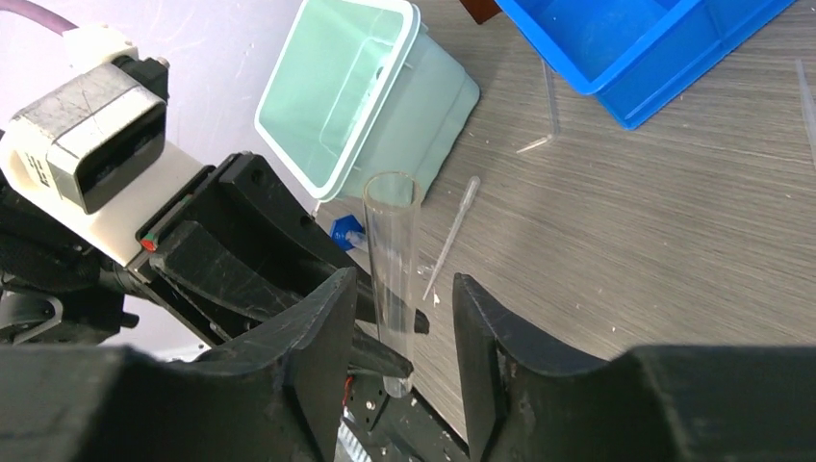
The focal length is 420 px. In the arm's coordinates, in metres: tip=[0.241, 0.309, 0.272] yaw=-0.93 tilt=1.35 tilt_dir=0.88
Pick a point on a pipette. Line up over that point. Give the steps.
Pipette: at (474, 182)
Going straight down, the gripper lands at: (649, 338)
Error right in the picture ≈ -0.143 m
Error up in the picture ≈ 0.180 m
Picture right, in the arm's axes = (cos(yaw), sin(yaw)) = (cos(-0.93), sin(-0.93)) = (0.598, -0.802)
Picture up, in the arm's axes = (-sin(yaw), cos(yaw)) = (0.802, 0.598)
Move = error right · picture right + error up · picture up = -0.143 · (0.598, -0.802) + 0.180 · (0.802, 0.598) = (0.059, 0.222) m
Goal = tip + move = (0.241, 0.309) + (0.059, 0.222) = (0.300, 0.531) m
Distance to move = √(0.059² + 0.222²) = 0.230 m
Lined up before the move (within 0.02 m)? 0.230 ≥ 0.02, so no
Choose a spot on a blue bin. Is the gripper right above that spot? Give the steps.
Blue bin: at (647, 43)
Going straight down, the gripper lands at: (649, 338)
Error right in the picture ≈ 0.062 m
Error up in the picture ≈ 0.181 m
Picture right, in the arm's axes = (cos(yaw), sin(yaw)) = (cos(-0.93), sin(-0.93)) = (0.598, -0.802)
Picture up, in the arm's axes = (-sin(yaw), cos(yaw)) = (0.802, 0.598)
Move = error right · picture right + error up · picture up = 0.062 · (0.598, -0.802) + 0.181 · (0.802, 0.598) = (0.182, 0.059) m
Goal = tip + move = (0.241, 0.309) + (0.182, 0.059) = (0.423, 0.368) m
Distance to move = √(0.182² + 0.059²) = 0.191 m
Lined up (within 0.02 m)? 0.191 ≥ 0.02, so no
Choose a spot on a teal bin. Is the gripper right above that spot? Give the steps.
Teal bin: at (381, 84)
Going straight down, the gripper lands at: (649, 338)
Error right in the picture ≈ -0.139 m
Error up in the picture ≈ 0.231 m
Picture right, in the arm's axes = (cos(yaw), sin(yaw)) = (cos(-0.93), sin(-0.93)) = (0.598, -0.802)
Picture up, in the arm's axes = (-sin(yaw), cos(yaw)) = (0.802, 0.598)
Move = error right · picture right + error up · picture up = -0.139 · (0.598, -0.802) + 0.231 · (0.802, 0.598) = (0.102, 0.250) m
Goal = tip + move = (0.241, 0.309) + (0.102, 0.250) = (0.343, 0.559) m
Distance to move = √(0.102² + 0.250²) = 0.270 m
Lined up (within 0.02 m)? 0.270 ≥ 0.02, so no
